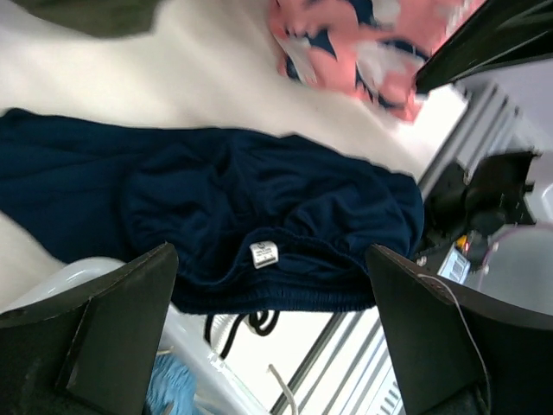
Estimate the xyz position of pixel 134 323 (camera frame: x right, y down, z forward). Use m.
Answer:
(-0.045, 0.035, 0.104)

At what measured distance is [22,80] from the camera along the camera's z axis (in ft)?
1.182

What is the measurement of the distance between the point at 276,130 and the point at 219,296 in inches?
9.07

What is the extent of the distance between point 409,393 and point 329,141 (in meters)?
0.402

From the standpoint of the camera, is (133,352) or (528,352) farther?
(133,352)

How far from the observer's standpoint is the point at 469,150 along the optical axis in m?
0.564

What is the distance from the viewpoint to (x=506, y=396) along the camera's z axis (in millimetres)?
65

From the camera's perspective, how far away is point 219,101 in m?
0.432

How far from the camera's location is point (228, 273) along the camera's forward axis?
308 millimetres

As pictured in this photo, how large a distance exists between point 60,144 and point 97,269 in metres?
0.162

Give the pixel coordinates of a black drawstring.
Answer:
(253, 323)

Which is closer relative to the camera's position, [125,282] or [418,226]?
[125,282]

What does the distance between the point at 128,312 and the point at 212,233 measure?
0.239 m

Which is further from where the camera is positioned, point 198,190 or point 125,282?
point 198,190

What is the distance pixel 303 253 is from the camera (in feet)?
1.309

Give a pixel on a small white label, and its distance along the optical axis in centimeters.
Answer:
(264,254), 37.9 centimeters

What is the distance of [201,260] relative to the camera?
1.067 ft

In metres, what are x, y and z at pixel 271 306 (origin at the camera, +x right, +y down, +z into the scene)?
(-0.006, 0.100, 0.350)

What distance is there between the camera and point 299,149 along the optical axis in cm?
42.5
